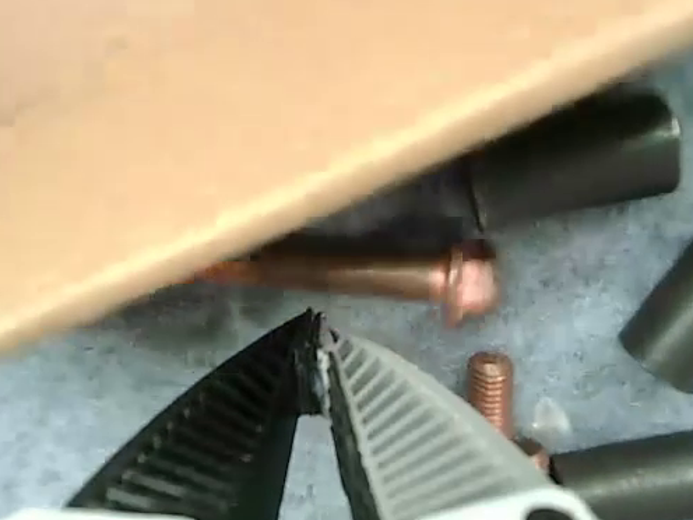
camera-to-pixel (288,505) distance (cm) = 15.9
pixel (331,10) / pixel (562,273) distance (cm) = 7.3
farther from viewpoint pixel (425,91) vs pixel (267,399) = pixel (267,399)
